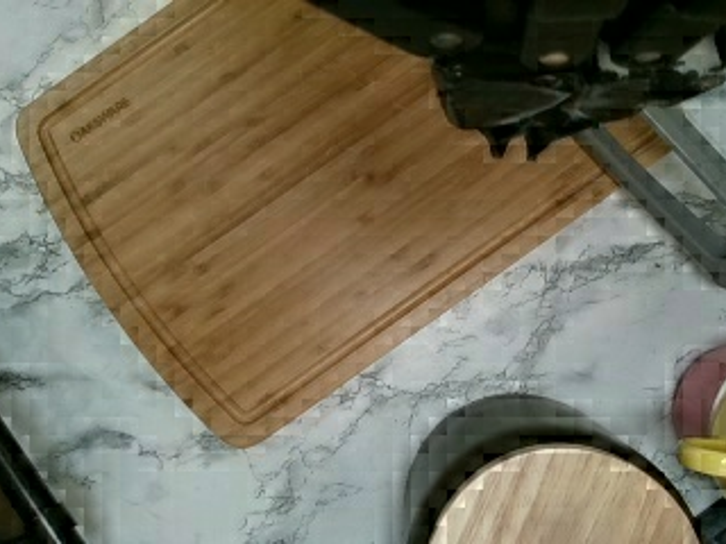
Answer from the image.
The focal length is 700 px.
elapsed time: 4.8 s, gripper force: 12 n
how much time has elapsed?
4.8 seconds have elapsed.

Let me know the depth of pixel (618, 352). (in cm) Digits only.
49.9

Could you check which is nearer to the camera, the wooden-lidded jar near (559, 499) or the point near (695, 198)?
wooden-lidded jar

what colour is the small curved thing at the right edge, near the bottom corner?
yellow

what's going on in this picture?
a wooden cutting board lies on a marble-patterned surface under a black gripper, with a round wooden-topped object near the bottom and a few other things at the edges.

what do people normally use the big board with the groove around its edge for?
chopping and slicing food

